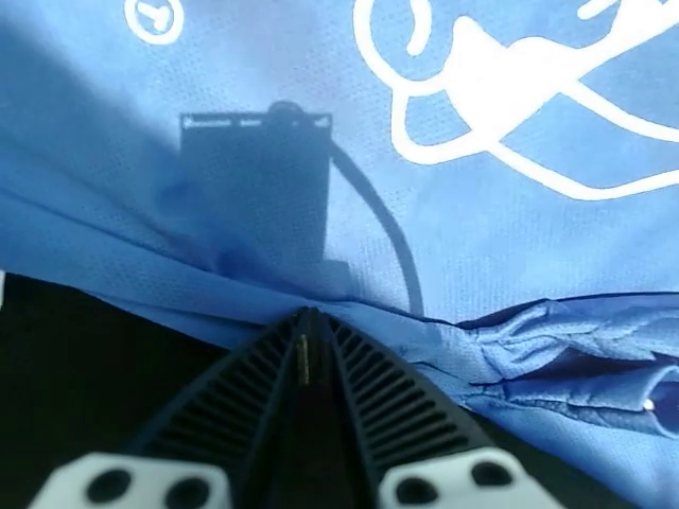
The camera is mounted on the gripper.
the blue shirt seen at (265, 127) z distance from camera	5.1 in
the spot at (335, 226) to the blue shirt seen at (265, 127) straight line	1.3 in
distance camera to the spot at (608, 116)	5.1 in
